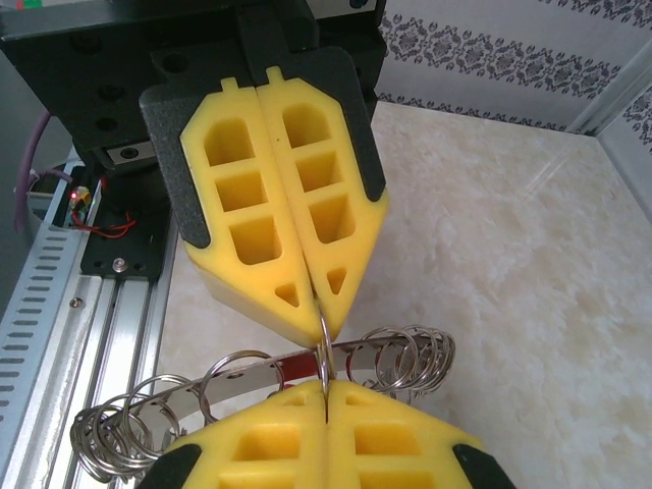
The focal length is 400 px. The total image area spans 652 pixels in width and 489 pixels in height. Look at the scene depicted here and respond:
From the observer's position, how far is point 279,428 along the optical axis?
0.234 ft

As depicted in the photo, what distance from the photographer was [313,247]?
0.097 m

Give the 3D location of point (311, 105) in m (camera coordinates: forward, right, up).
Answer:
(0.099, -0.004, 0.036)

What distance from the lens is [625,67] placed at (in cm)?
70.6

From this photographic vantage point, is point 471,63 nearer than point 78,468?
No

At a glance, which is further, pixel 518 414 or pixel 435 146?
pixel 435 146

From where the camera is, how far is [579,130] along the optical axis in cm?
80.2

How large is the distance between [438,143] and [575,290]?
0.930ft

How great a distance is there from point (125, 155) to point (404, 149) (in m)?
0.505

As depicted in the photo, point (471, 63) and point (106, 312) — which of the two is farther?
point (471, 63)

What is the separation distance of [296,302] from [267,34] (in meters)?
0.066

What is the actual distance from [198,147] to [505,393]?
0.420 meters

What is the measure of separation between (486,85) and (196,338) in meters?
0.656

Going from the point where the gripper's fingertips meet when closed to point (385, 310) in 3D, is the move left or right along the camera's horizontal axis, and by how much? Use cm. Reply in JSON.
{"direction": "right", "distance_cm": 6.3}

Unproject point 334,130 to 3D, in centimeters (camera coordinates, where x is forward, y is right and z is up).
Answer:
(10.0, 0.2, 2.9)

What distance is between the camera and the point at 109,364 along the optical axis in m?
0.337

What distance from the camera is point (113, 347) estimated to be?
1.132 feet

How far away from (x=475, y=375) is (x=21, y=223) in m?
0.476

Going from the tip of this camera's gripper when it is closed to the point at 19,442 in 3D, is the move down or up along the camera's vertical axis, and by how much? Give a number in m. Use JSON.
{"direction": "down", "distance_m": 0.108}

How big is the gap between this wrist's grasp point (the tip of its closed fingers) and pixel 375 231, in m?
0.042

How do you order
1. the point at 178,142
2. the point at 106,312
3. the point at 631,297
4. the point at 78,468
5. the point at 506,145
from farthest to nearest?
the point at 506,145 > the point at 631,297 > the point at 106,312 > the point at 78,468 > the point at 178,142

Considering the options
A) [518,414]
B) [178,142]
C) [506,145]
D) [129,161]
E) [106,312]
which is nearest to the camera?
[178,142]

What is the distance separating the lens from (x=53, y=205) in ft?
1.332

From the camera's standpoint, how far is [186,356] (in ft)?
1.166

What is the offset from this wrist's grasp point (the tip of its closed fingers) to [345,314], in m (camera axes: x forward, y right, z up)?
(0.006, 0.004, 0.019)

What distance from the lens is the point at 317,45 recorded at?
0.104 metres

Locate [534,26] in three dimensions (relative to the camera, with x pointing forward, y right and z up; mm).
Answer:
(633, 333, 355)
